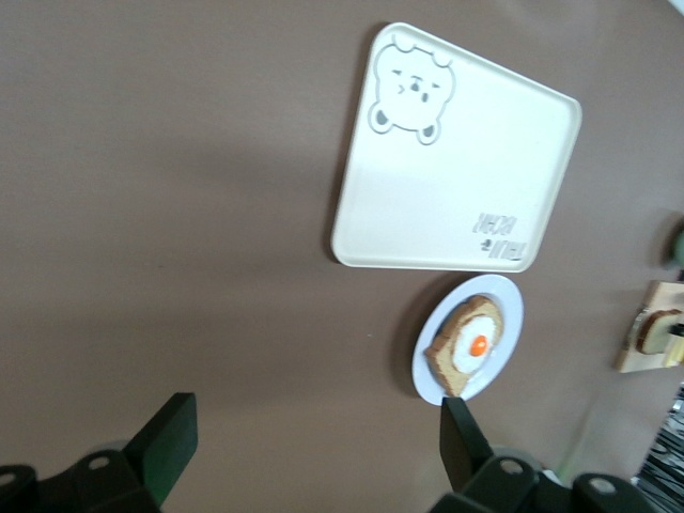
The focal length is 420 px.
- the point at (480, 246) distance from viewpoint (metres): 0.61
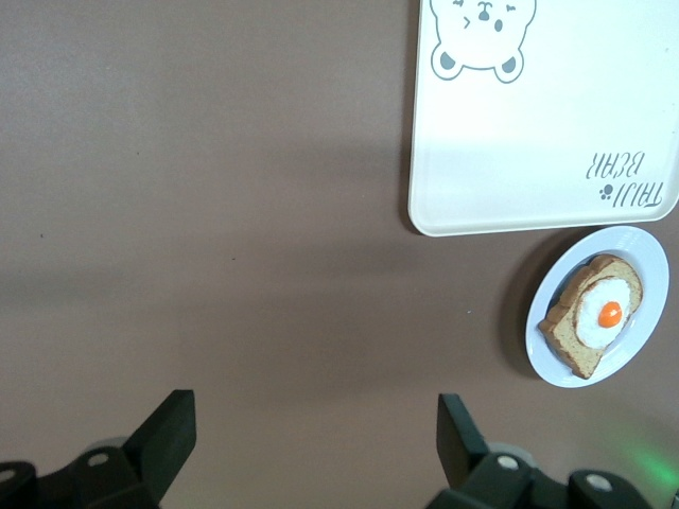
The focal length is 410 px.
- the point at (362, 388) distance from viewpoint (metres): 0.48
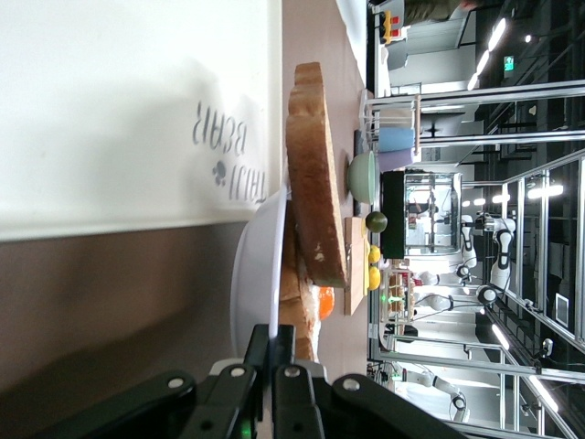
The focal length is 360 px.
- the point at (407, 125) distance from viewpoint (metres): 1.08
